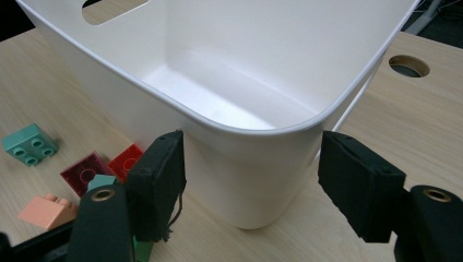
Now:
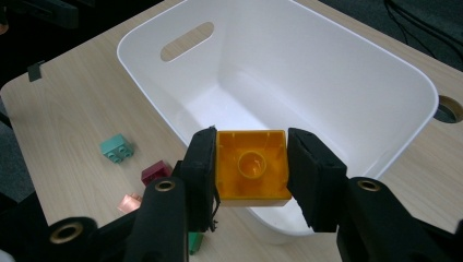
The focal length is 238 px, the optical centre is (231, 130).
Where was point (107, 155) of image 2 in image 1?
[12, 152]
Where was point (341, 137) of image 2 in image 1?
[312, 95]
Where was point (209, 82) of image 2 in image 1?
[154, 62]
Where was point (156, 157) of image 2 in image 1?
[88, 150]
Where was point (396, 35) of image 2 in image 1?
hidden
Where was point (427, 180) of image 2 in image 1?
[413, 132]
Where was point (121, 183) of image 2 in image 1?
[36, 190]
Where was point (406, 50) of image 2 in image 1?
hidden
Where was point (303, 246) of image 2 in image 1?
[289, 228]
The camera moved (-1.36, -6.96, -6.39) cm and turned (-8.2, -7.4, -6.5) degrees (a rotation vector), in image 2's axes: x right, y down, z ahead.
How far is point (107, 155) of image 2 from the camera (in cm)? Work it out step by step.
Same point in image 1: (12, 152)
Lens distortion: small
Without the rotation = (12, 152) rotated by (8.2, 7.4, 6.5) degrees = (63, 96)
Disparity in y = 96 - 155 = -59 px
Pixels from centre = 96 - 130 = -34 px
Depth = (focal length × move down - pixels from centre × move ahead) / disparity = (238 × (-6.96) - (-34) × (-6.39)) / (-59) = (-1656.48 - 217.26) / (-59) = -1873.74 / (-59) = 31.8 cm
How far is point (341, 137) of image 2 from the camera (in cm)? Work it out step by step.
Same point in image 1: (312, 95)
Lens distortion: small
Without the rotation = (312, 95) rotated by (8.2, 7.4, 6.5) degrees = (357, 68)
Disparity in y = 68 - 137 = -69 px
Pixels from centre = 68 - 130 = -62 px
Depth = (focal length × move down - pixels from centre × move ahead) / disparity = (238 × (-6.96) - (-62) × (-6.39)) / (-69) = (-1656.48 - 396.18) / (-69) = -2052.66 / (-69) = 29.7 cm
